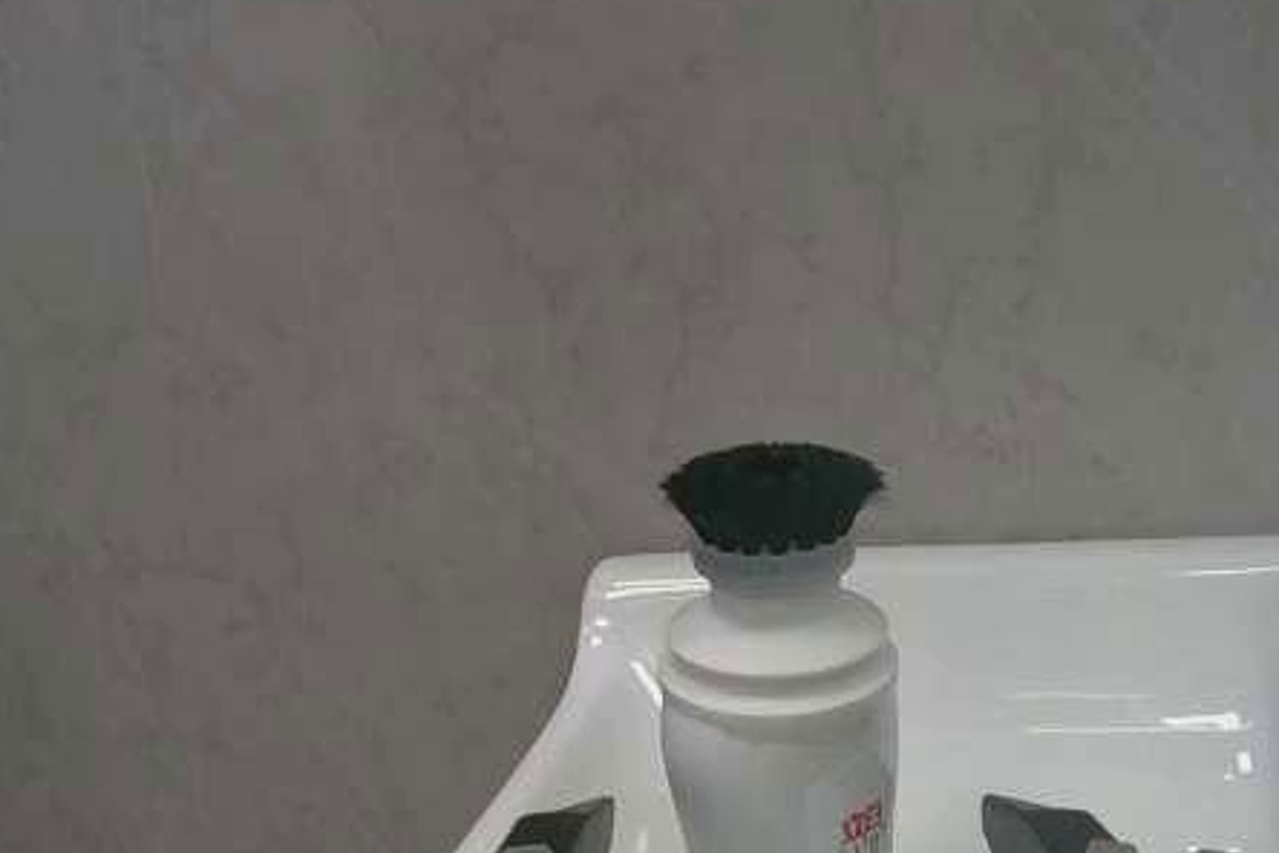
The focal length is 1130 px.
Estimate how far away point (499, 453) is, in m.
0.392
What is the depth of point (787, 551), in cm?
17.0
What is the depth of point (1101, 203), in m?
0.329
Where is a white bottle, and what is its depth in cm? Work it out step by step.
Pixel: (776, 672)
Edge pixels: (665, 737), (895, 732)
Size in pixels = √((895 − 665)² + (737 − 732)²) = 230 px
Physical size ≈ 3.7 cm
Distance from the camera = focal length × physical size ÷ size in pixels = 1130 × 3.7 ÷ 230 = 18.2 cm
